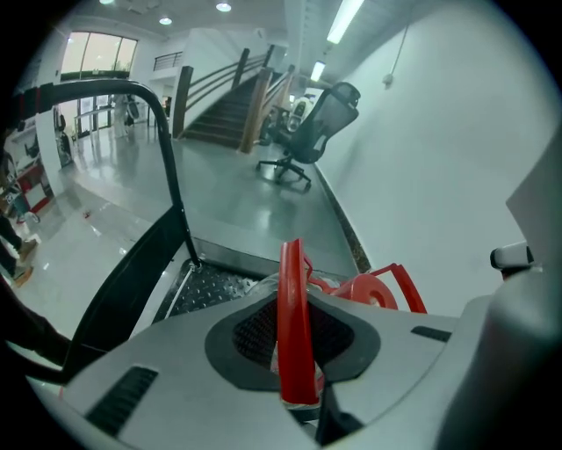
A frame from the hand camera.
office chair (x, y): (307, 133)
